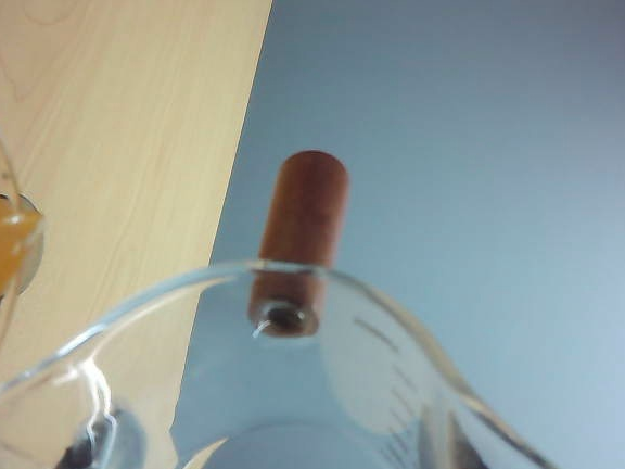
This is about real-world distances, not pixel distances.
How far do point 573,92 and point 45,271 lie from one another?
182.6 cm

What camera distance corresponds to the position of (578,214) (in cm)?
154.0

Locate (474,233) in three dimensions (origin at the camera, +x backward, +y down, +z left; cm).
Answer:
(-160.4, -0.2, -53.1)

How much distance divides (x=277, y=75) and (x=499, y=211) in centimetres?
111.4

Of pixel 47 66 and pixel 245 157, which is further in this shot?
pixel 245 157

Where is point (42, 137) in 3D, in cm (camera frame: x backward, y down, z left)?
(-36.3, -7.0, 19.5)

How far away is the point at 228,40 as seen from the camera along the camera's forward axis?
670 millimetres

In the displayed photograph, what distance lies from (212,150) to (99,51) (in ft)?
0.82

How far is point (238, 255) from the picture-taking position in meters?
1.81

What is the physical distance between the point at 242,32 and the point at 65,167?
416 mm

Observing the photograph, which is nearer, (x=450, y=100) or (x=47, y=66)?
(x=47, y=66)

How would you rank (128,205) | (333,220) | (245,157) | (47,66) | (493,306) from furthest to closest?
(245,157), (493,306), (128,205), (47,66), (333,220)

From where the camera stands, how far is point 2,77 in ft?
1.06

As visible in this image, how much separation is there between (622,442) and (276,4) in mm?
2184

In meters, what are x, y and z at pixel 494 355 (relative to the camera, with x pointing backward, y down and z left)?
(-1.447, 0.355, -0.533)

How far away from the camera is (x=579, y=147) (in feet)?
5.34

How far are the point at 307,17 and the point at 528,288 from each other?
1.54m

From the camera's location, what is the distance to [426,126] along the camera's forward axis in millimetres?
1819

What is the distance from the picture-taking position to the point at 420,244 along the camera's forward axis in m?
1.64

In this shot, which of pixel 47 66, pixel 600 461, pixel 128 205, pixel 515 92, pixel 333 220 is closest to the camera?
pixel 333 220

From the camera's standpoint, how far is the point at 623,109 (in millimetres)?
1643

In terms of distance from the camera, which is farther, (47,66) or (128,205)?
(128,205)

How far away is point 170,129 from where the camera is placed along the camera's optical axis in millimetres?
542
